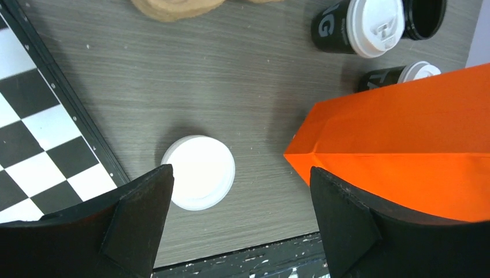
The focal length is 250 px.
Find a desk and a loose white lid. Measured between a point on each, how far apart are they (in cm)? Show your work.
Desk: pixel (231, 87), depth ≈ 34.7 cm
Loose white lid: pixel (199, 172), depth ≈ 31.8 cm
Difference across the image ≈ 12.1 cm
Depth difference = 34.7 − 31.8 = 2.9 cm
Total distance = √(difference across the image² + depth difference²) = √(12.1² + 2.9²) = 12.4 cm
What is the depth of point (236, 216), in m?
0.40
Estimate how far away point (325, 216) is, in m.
0.12
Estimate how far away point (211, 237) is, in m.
0.38
